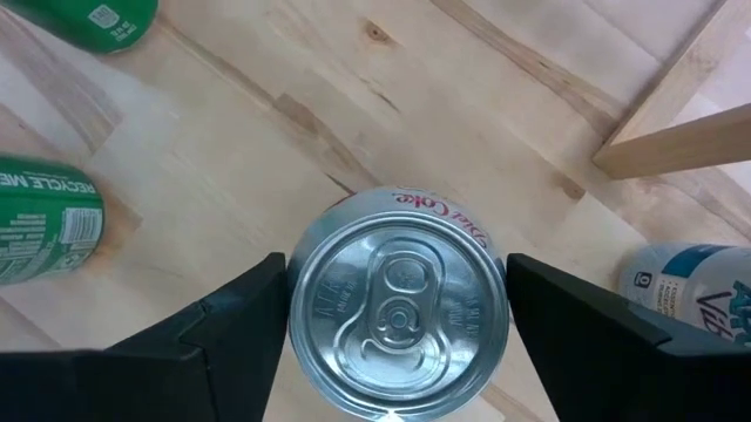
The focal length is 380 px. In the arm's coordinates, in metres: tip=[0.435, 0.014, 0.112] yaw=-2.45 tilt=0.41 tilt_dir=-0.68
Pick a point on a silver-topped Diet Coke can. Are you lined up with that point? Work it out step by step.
Silver-topped Diet Coke can: at (399, 311)
Going straight down, the gripper lands at: (409, 272)
Offset right in the image: about -0.003 m
Offset up in the image: about -0.008 m
Image right, in the arm's axes = (cos(yaw), sin(yaw)) = (cos(-2.45), sin(-2.45)) = (-0.770, -0.638)
Image up, in the arm's axes = (-sin(yaw), cos(yaw)) = (0.638, -0.770)
Move = offset right * image right + offset up * image up = -0.003 * (-0.770, -0.638) + (-0.008) * (0.638, -0.770) = (-0.003, 0.008) m
Goal = tip + move = (0.435, 0.014) + (-0.003, 0.008) = (0.432, 0.022) m
Distance to move = sqrt((-0.003)^2 + 0.008^2) = 0.009 m
Lined up (within 0.02 m)? 0.009 < 0.02, so yes
